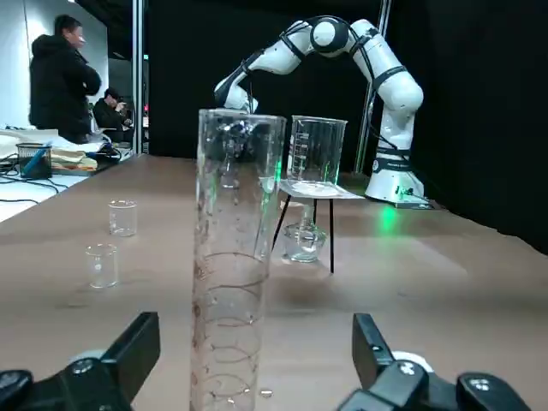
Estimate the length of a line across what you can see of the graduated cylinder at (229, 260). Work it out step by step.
True size: about 3.0 cm
Edge pixels: (194, 259), (270, 262)
Size in the image = sqrt((270 - 194)^2 + (262 - 259)^2) = 76 px
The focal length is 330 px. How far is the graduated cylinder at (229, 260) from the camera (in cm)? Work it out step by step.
Depth = focal length * true size / size in the image = 330 * 3.0 / 76 = 13.0 cm
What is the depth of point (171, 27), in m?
1.47
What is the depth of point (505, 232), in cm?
91.2
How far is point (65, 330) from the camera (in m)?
0.35
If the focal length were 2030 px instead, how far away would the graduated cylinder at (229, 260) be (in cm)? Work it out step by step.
Depth = focal length * true size / size in the image = 2030 * 3.0 / 76 = 80.1 cm
